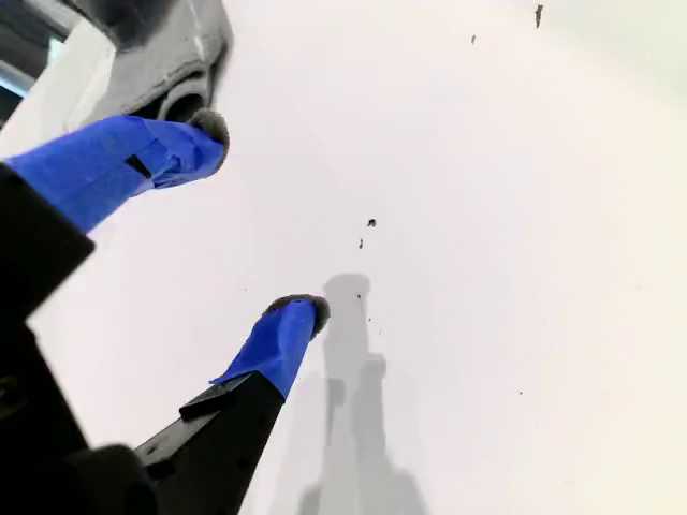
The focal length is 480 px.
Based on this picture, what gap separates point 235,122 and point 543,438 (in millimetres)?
215

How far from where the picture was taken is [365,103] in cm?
20.0

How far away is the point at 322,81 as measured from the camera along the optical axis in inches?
8.89

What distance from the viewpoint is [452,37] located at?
182mm

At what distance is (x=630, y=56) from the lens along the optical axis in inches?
5.26

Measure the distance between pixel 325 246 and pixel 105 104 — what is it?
306mm

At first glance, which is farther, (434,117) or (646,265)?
(434,117)

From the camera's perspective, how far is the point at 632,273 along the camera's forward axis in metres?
0.12

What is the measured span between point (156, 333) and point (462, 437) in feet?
0.52

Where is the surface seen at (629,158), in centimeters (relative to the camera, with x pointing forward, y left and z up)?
(12.6, -7.3, 2.5)

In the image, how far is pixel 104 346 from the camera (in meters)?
0.26

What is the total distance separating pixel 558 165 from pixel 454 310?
51mm

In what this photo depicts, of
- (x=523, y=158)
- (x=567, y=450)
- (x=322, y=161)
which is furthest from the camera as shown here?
(x=322, y=161)

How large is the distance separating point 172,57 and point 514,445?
32.0 centimetres

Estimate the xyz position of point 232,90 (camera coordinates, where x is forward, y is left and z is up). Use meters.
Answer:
(0.279, 0.066, 0.095)

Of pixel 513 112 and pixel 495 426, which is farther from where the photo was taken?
pixel 513 112

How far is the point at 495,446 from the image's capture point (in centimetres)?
12.2

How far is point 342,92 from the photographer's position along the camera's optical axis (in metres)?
0.21

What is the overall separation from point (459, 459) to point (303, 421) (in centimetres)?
5.6

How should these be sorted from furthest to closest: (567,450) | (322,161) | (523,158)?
(322,161) → (523,158) → (567,450)

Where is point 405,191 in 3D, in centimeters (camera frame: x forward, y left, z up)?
(17.0, -2.0, 2.3)

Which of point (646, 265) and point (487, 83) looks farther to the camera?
point (487, 83)

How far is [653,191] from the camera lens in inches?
4.71
